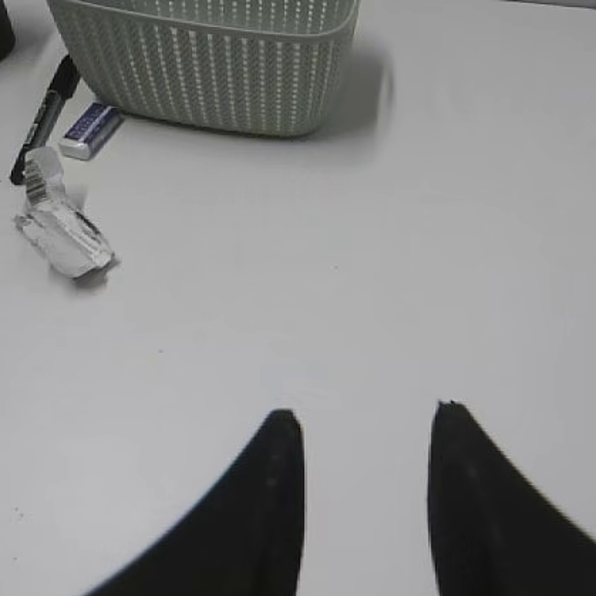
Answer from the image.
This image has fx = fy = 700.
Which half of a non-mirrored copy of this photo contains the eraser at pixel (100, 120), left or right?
Left.
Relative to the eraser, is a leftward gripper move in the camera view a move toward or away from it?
Toward.
